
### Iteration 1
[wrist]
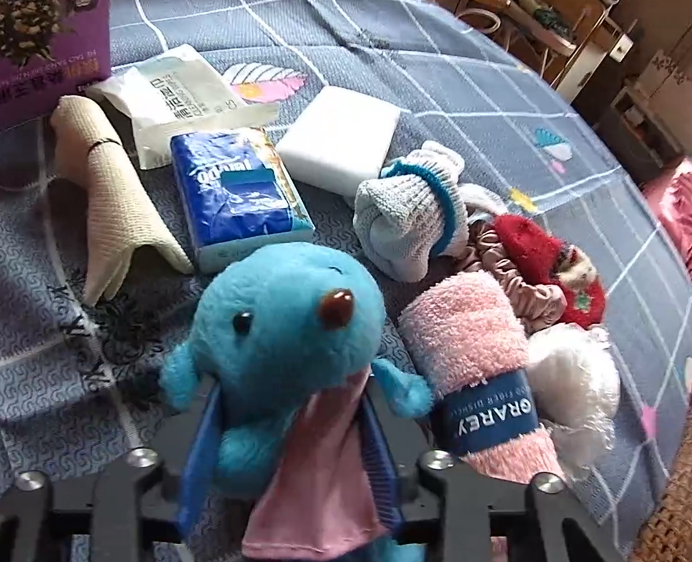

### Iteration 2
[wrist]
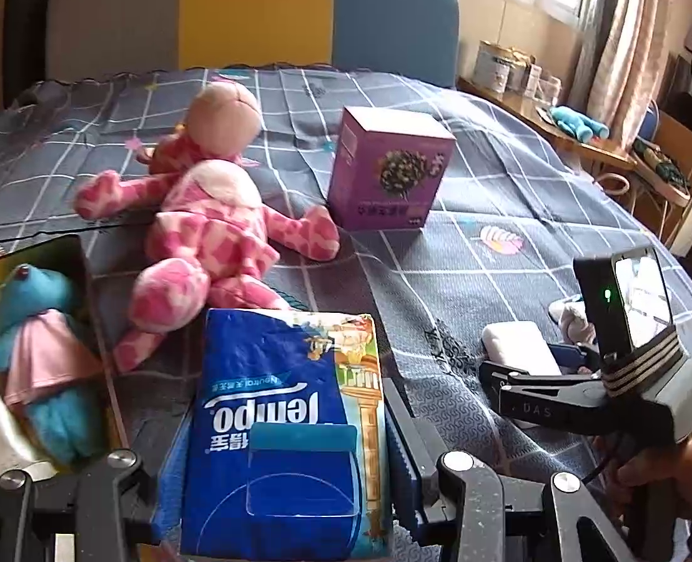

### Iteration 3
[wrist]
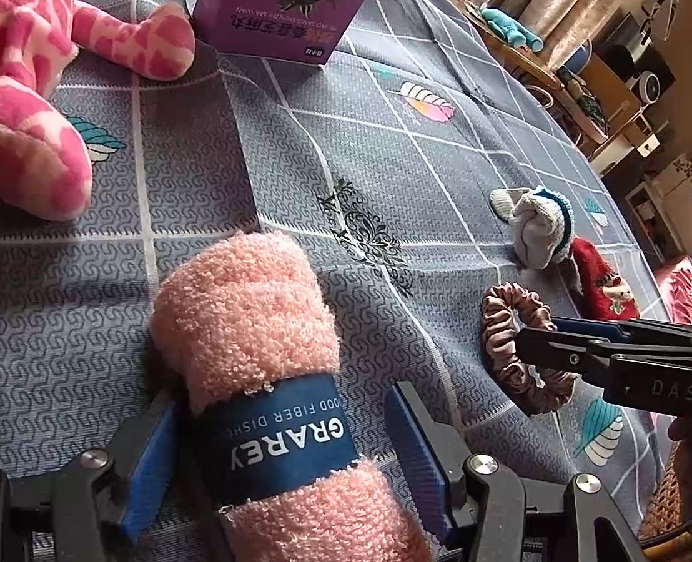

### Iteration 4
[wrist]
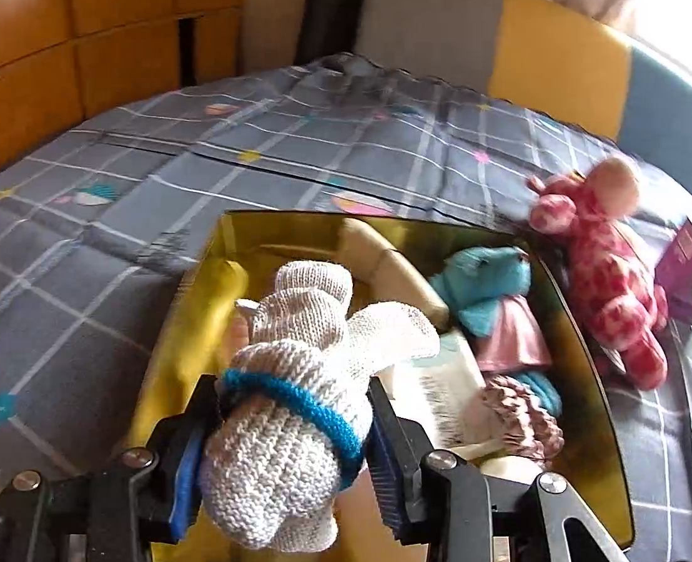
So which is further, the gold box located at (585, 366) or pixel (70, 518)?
the gold box located at (585, 366)

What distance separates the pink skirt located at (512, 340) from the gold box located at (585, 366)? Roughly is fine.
~6 cm

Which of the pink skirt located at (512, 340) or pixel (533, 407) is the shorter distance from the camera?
pixel (533, 407)

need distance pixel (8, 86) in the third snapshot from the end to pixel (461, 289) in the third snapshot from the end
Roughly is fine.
~122 cm

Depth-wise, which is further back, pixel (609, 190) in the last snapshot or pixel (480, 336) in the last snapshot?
pixel (609, 190) in the last snapshot

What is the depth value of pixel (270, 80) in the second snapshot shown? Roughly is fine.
~69 cm

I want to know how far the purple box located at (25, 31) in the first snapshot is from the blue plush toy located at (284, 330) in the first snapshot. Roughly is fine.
~21 cm

